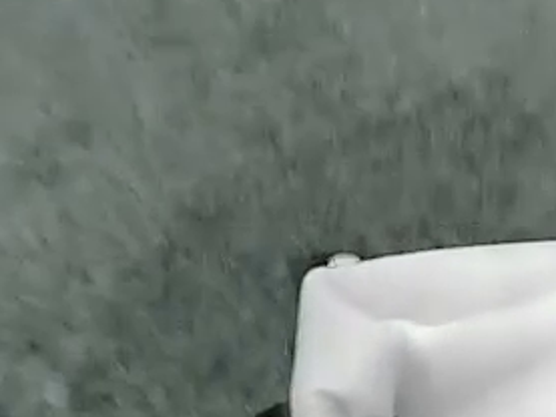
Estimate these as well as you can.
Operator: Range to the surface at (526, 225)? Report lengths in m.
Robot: Around 0.307 meters.
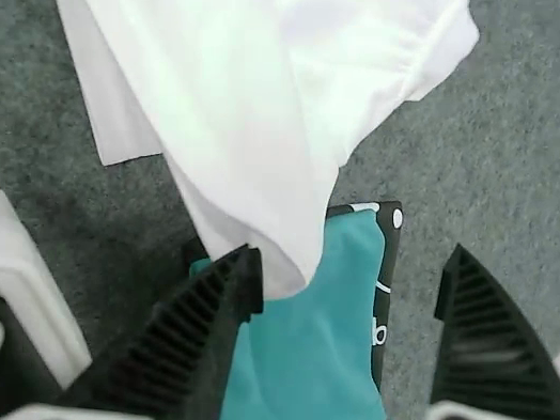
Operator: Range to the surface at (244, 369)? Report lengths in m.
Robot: Around 0.246 meters.
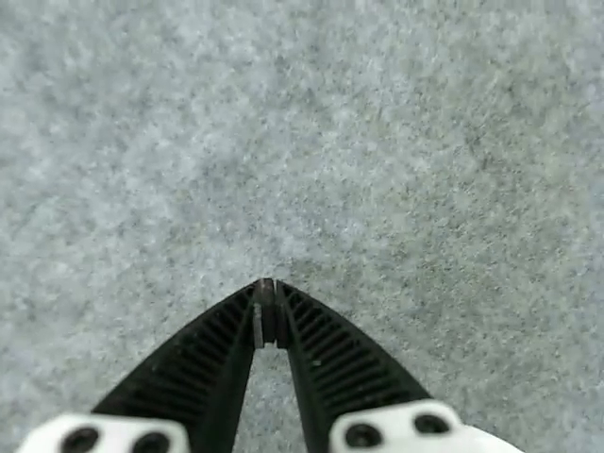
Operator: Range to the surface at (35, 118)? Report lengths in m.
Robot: Around 0.122 meters.
